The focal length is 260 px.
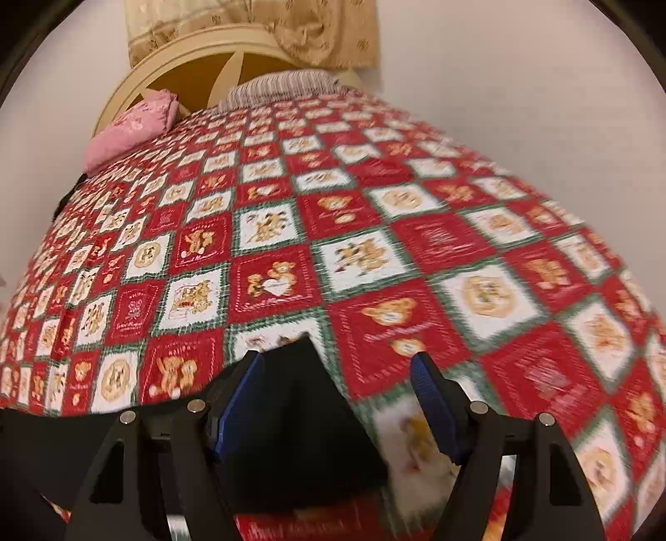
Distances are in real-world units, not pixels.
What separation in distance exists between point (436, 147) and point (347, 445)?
560mm

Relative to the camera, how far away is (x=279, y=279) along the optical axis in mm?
259

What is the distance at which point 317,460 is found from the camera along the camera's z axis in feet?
0.41

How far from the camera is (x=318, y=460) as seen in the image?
125mm

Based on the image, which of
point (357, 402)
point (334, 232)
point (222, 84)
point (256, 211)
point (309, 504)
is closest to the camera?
point (309, 504)

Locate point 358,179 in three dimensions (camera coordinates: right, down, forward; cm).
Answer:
(3.6, -16.8, 37.6)

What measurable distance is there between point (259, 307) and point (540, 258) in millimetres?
312

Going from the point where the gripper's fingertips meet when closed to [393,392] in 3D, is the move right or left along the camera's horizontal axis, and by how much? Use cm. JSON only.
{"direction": "right", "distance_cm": 3.8}

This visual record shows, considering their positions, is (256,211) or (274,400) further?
(256,211)

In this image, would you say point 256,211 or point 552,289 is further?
point 256,211

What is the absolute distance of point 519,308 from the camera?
7.29 inches

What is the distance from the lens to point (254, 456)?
125mm

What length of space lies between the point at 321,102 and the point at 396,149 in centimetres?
54.4

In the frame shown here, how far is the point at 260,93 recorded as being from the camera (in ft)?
2.96

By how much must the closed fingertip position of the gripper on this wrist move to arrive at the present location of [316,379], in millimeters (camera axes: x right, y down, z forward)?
(-15, 30, 45)

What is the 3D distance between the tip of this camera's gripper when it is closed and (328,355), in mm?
66

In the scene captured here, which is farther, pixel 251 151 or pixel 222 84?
pixel 222 84

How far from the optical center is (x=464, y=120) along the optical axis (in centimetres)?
117.1

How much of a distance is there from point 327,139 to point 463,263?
0.43 m

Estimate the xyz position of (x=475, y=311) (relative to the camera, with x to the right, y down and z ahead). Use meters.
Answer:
(0.120, 0.021, 0.195)

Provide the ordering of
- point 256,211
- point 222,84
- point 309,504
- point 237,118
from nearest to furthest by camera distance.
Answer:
point 309,504 < point 256,211 < point 237,118 < point 222,84

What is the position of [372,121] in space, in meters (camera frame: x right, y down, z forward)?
(0.100, -0.449, 0.586)

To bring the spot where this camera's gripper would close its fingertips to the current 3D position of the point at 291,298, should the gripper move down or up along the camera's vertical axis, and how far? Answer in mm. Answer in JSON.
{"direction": "up", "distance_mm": 25}

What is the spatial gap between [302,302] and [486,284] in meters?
0.18

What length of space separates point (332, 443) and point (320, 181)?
35.9 centimetres

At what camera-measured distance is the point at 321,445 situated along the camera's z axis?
13.3cm

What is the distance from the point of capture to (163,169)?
20.95 inches
